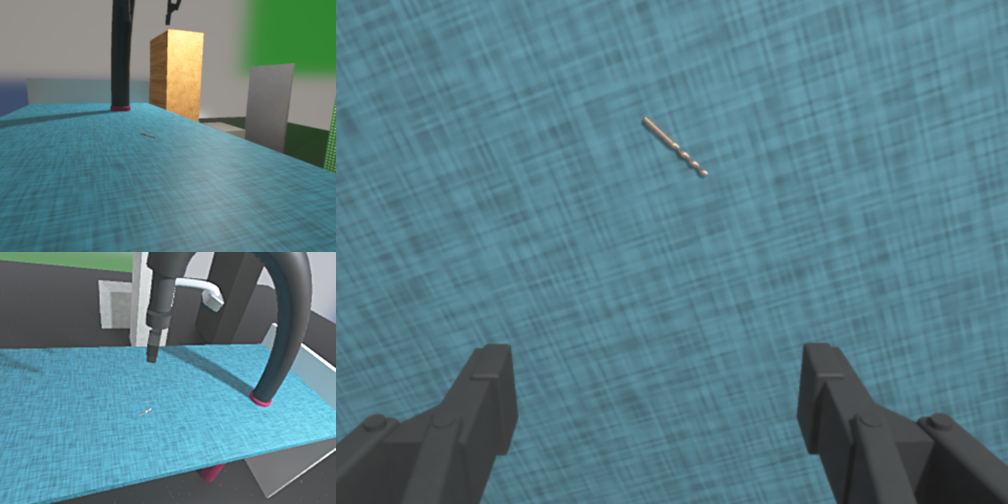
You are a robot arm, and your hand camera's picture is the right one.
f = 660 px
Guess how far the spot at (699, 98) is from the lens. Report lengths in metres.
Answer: ~0.404 metres
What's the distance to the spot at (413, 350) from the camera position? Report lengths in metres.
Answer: ~0.479 metres
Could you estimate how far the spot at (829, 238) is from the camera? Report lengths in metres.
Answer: ~0.440 metres
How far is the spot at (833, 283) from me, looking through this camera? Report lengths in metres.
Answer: ~0.453 metres
